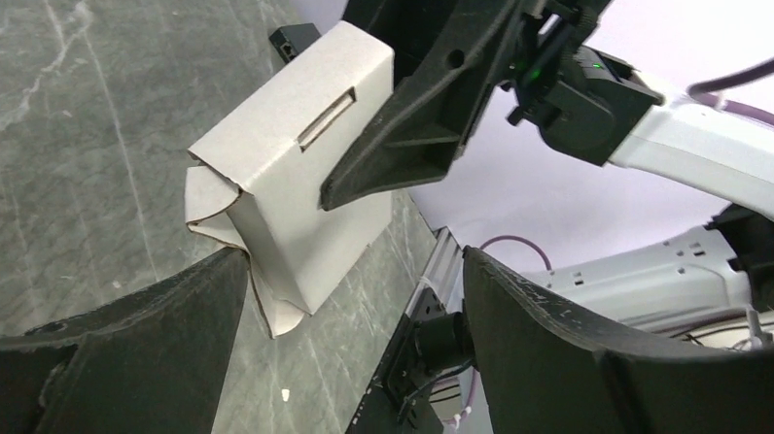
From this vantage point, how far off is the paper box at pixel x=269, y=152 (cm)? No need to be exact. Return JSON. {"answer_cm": 13}
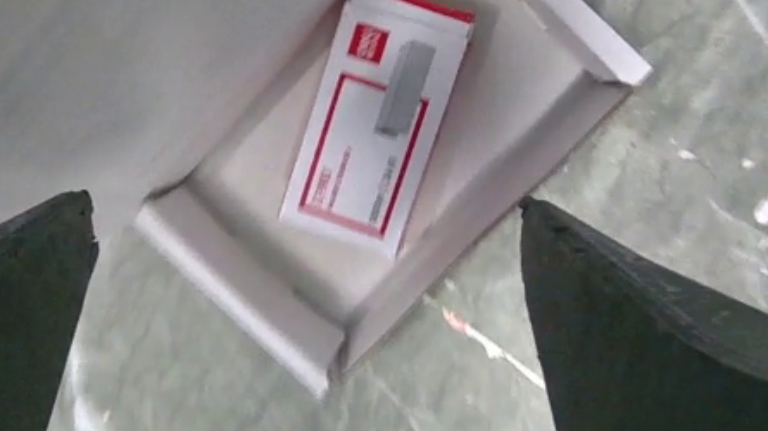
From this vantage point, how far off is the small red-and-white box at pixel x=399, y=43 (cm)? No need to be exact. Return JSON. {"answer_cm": 21}
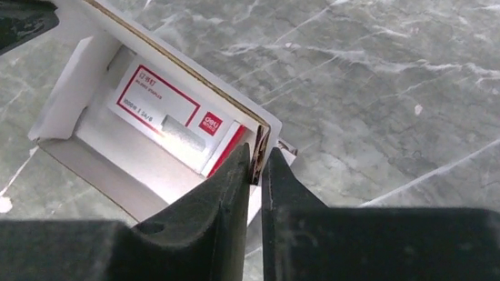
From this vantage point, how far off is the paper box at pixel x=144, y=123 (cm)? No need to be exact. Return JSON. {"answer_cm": 22}
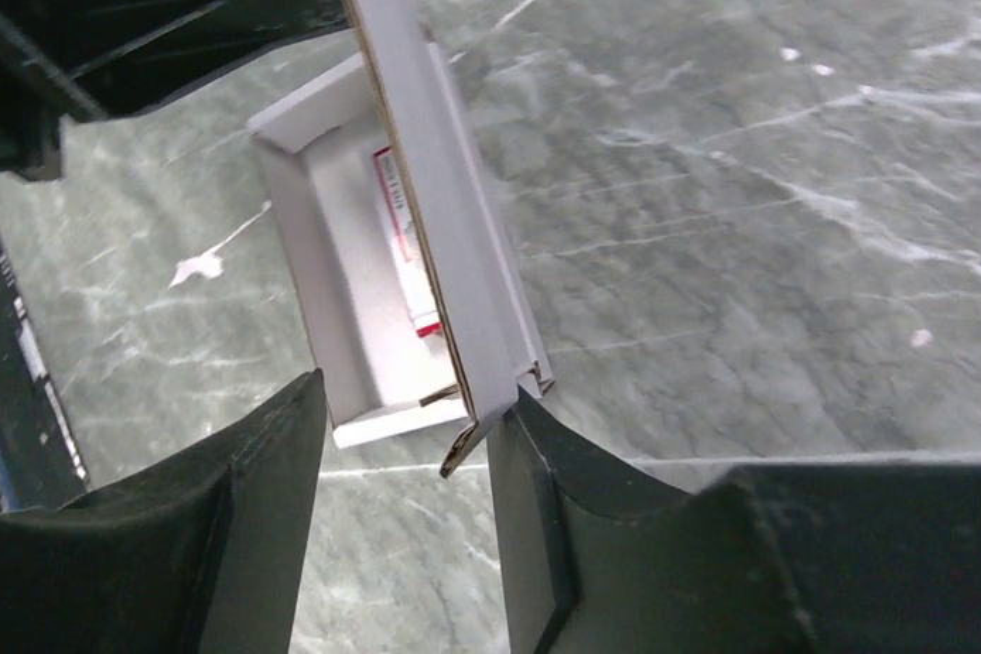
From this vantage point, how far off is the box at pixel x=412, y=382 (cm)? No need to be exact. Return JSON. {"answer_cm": 24}
